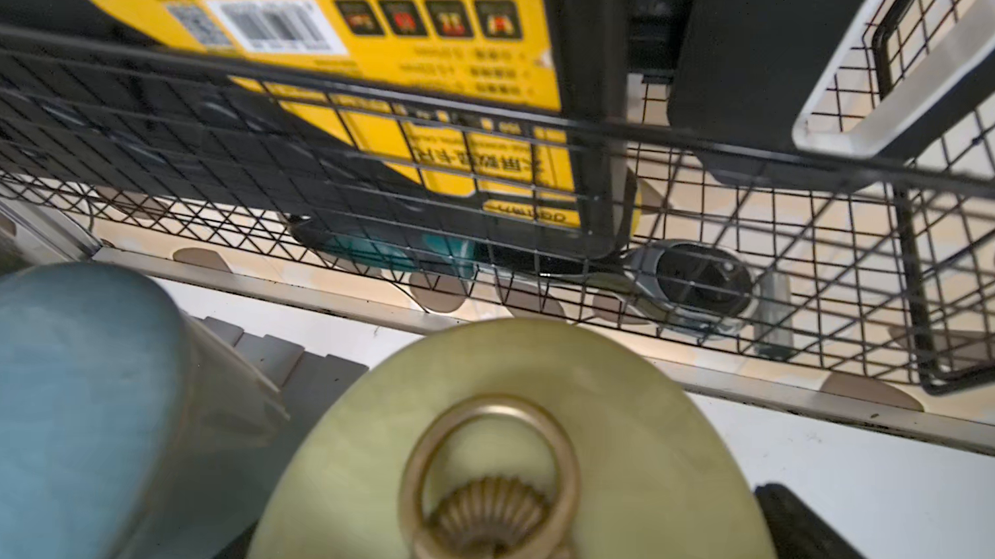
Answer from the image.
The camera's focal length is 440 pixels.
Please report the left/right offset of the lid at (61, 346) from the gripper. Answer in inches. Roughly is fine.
For the lid at (61, 346): 4 inches left.
